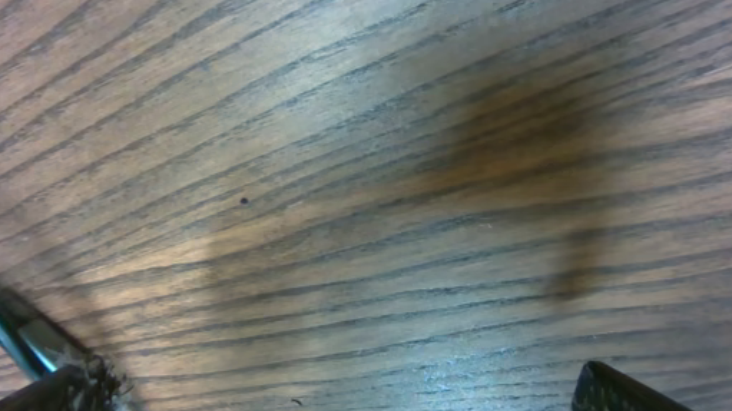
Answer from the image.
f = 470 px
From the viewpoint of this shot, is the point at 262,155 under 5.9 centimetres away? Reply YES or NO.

NO

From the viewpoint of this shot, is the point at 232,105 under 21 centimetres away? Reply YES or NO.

YES

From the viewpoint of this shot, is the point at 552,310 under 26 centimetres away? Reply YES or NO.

YES

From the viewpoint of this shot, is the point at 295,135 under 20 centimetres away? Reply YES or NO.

YES

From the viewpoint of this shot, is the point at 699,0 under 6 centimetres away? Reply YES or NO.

NO

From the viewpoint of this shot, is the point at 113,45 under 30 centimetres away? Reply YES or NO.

YES

